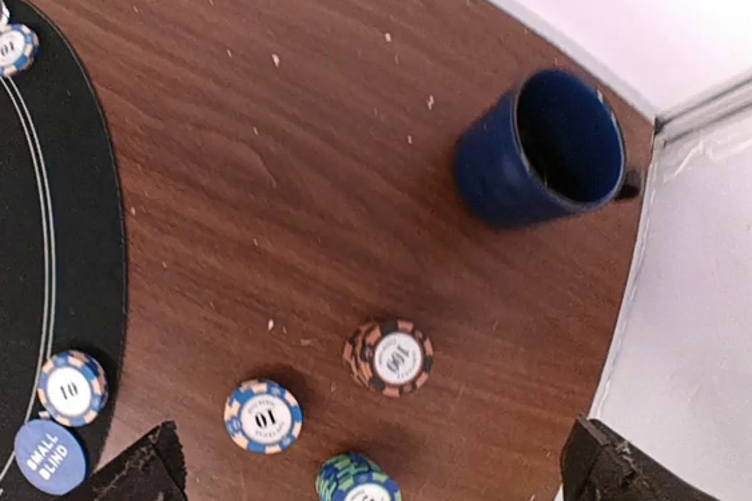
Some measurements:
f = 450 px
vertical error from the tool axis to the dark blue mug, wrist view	Up 4 mm
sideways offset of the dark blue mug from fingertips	Right 120 mm
